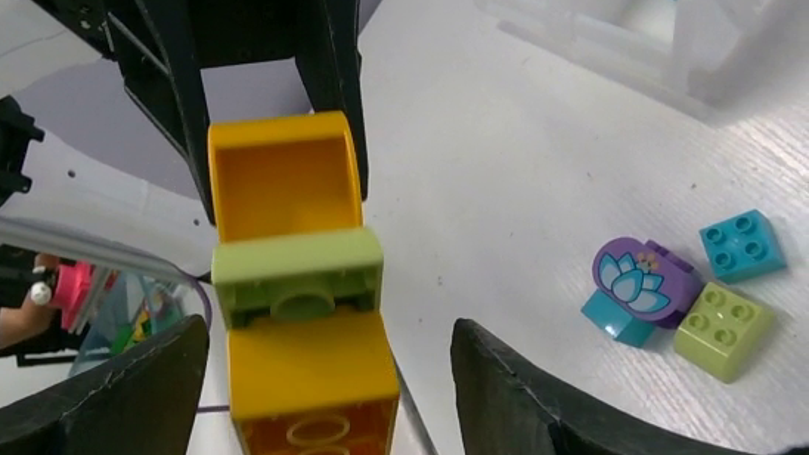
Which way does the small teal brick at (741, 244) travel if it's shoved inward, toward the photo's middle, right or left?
Left

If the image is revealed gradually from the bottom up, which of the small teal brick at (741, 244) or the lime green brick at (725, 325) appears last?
The small teal brick

